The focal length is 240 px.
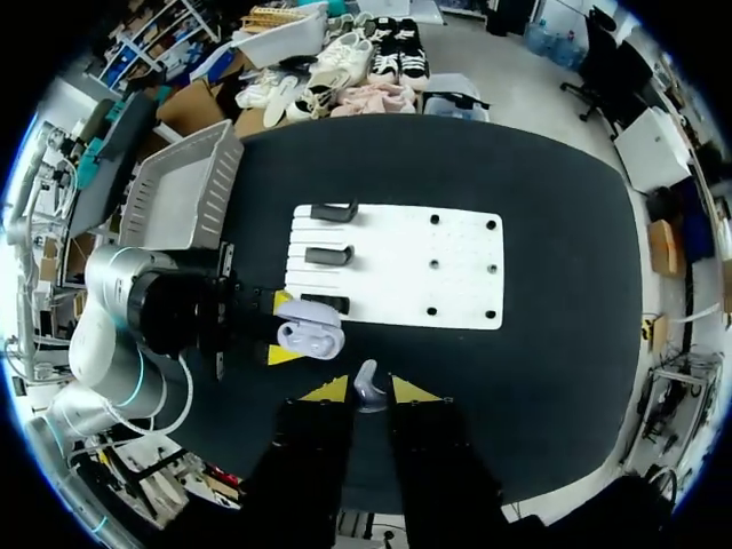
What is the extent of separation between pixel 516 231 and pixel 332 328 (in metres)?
0.294

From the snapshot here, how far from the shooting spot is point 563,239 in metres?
0.287

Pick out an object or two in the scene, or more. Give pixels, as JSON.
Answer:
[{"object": "small pale earbud", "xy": [366, 375]}]

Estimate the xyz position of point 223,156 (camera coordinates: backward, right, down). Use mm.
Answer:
(-314, -254, -226)

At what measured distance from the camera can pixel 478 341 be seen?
296mm

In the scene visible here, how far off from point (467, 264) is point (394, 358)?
0.157 m

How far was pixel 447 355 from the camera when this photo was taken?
0.300 m

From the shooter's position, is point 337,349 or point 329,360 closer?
point 337,349

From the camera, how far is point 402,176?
32.6cm

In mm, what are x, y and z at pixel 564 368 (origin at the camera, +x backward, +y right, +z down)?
(-273, 304, 129)

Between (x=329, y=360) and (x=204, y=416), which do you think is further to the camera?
(x=204, y=416)

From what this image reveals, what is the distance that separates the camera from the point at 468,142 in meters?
0.318

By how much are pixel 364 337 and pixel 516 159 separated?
1.228 ft

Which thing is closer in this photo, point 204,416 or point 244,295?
point 244,295

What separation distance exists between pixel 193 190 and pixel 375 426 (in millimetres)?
567

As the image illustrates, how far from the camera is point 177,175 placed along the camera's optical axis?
0.397 metres

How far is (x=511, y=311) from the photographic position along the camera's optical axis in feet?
0.960

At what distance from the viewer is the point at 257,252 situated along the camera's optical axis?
0.346 meters
